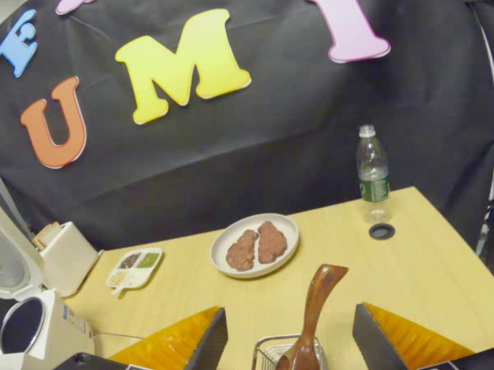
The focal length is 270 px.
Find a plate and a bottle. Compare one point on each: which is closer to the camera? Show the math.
Plate: pixel (218, 250), depth: about 59.2 cm
Bottle: pixel (372, 170), depth: about 49.4 cm
Comparison: 49.4 < 59.2
Closer: bottle
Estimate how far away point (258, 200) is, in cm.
77.2
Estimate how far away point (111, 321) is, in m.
0.46
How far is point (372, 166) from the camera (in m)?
0.49
